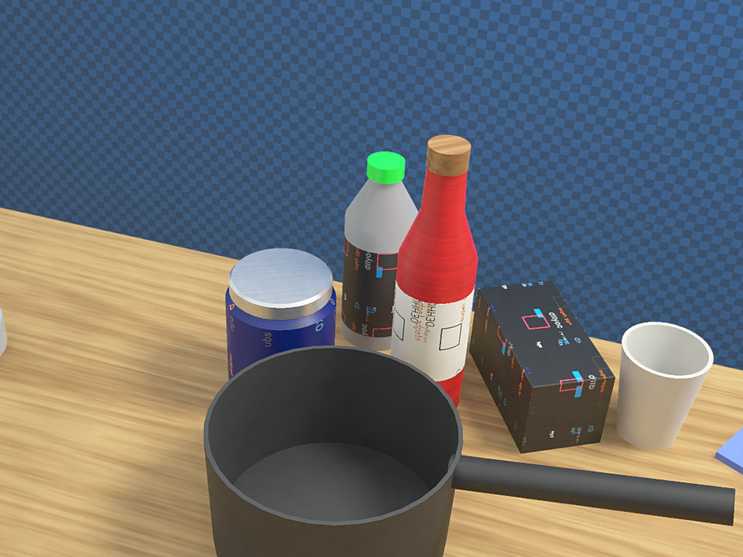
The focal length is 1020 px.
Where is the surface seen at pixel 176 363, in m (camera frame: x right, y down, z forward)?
(-0.164, 0.072, 0.863)

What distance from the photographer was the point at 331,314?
2.562 ft

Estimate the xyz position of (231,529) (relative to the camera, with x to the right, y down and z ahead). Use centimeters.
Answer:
(-8.9, 15.8, 64.6)

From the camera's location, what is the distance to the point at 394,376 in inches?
29.07

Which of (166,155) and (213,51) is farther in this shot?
(166,155)

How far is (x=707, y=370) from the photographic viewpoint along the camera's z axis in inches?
29.87

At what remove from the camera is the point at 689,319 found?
1277mm

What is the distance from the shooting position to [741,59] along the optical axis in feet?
3.570

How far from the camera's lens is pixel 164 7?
49.74 inches

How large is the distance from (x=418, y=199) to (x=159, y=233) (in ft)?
1.308

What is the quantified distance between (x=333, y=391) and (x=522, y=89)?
0.555 m

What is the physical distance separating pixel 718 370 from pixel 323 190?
61.0 centimetres

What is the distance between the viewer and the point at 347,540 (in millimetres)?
612

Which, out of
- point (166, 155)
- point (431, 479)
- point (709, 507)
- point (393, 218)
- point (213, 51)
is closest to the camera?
point (709, 507)

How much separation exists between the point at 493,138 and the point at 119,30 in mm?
494

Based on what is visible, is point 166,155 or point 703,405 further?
point 166,155

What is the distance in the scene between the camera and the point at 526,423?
77.5cm
